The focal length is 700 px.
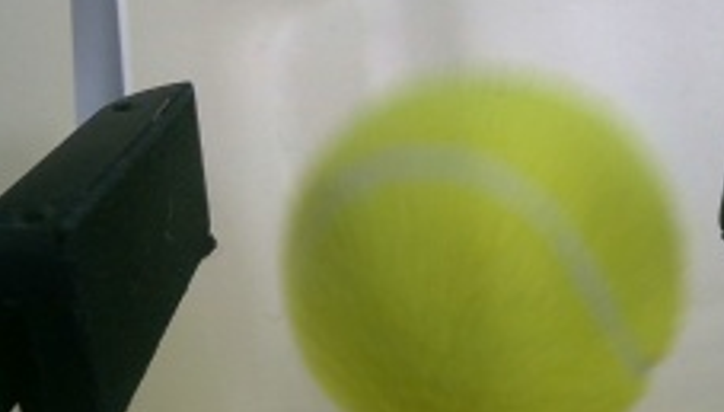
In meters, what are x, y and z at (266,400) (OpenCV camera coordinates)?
(-0.028, 0.058, 0.220)

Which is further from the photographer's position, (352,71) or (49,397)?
(352,71)

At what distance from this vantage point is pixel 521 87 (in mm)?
238

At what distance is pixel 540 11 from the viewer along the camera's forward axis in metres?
0.25

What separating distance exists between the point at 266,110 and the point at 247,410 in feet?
0.33

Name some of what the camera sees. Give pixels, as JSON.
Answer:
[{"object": "ball", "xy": [483, 273]}]

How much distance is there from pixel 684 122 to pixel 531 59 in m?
0.06

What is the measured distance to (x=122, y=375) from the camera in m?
0.08

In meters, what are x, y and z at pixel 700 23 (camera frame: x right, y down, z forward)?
(0.125, -0.067, 0.242)

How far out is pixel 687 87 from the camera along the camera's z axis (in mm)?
235

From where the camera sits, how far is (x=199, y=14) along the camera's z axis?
0.22 meters

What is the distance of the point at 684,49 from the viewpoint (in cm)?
23.9

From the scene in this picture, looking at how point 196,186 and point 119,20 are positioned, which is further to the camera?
point 119,20

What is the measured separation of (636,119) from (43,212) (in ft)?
0.69

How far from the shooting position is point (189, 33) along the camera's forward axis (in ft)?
0.70

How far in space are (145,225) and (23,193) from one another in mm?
14

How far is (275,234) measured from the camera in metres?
0.24
